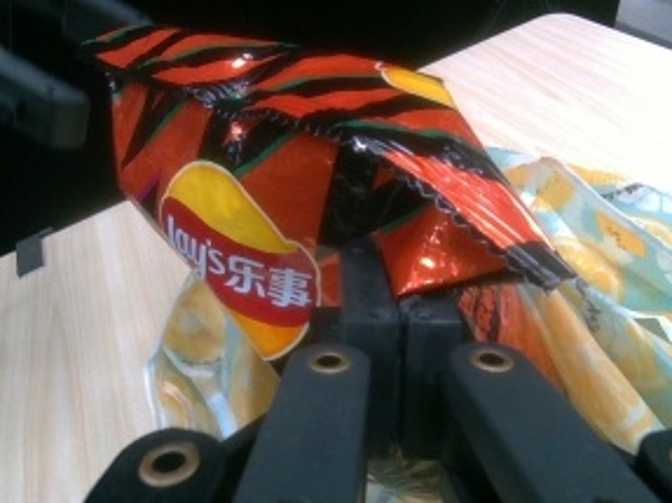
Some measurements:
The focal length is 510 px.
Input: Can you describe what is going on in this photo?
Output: A black gripper is holding a shiny snack bag over a pale wood-grain table. A crumpled piece of patterned material in light blue and yellow lies beneath it. The area beyond the table is mostly dark.
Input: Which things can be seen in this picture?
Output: A Lay's bag, a black gripper, a light wood-grain table and a crumpled blue-and-yellow patterned material.
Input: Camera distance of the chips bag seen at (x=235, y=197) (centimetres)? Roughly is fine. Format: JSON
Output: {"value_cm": 12}
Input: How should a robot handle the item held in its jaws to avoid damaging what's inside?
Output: It should grip gently and avoid squeezing the middle, since the contents could be crushed.
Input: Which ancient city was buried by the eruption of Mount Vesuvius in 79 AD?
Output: Pompeii was buried by that eruption.
